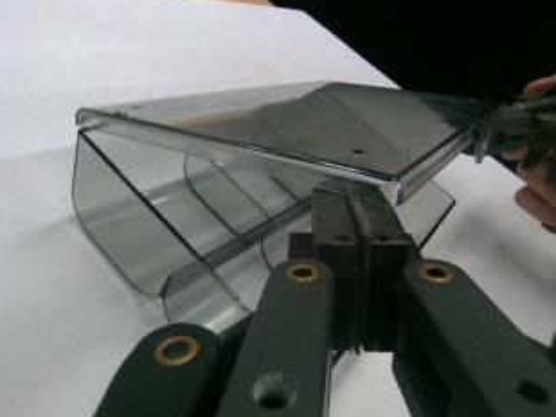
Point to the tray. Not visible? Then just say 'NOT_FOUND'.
column 128, row 234
